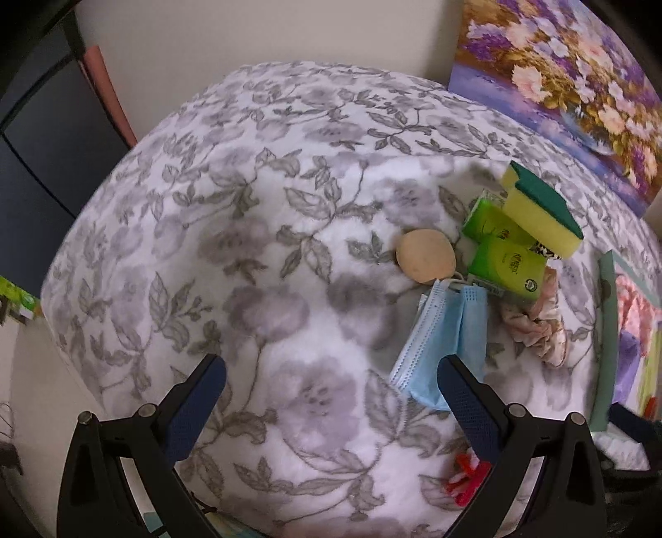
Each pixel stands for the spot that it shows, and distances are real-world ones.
Straight-line distance, the point at (213, 168) to the point at (500, 274): 316 mm.
Measured from the camera, the point at (205, 343) is 182 mm away.
The z-distance from the camera to the point at (409, 231) is 214 mm.
The point at (213, 168) appears at a camera distance of 260 mm.
The point at (371, 422) appears at a camera distance of 156 mm.
The depth at the point at (298, 326) is 185 mm.
From where the picture was taken, the point at (140, 327) is about 188 mm away.
